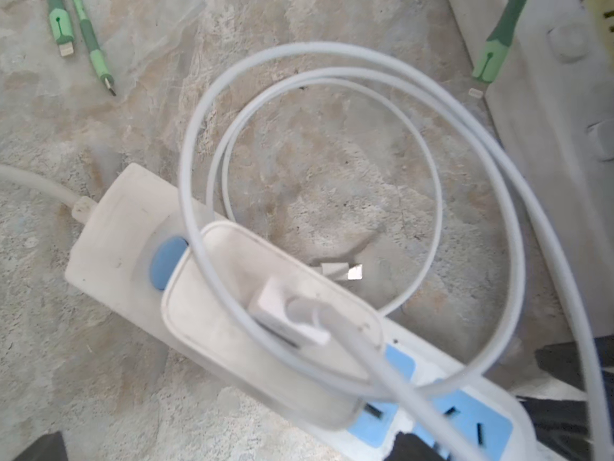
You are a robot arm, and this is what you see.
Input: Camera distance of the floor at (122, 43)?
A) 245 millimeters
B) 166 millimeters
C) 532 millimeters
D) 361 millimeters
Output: B
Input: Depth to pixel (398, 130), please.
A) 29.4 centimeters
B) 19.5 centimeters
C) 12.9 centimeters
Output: B
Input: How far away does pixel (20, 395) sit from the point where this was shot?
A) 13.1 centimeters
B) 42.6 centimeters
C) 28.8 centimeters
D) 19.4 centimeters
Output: A
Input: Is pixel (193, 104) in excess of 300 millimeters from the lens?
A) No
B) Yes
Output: A
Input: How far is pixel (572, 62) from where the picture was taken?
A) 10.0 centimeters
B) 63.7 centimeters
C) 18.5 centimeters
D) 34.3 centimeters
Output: C
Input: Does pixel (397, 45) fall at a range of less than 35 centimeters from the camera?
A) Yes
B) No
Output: A
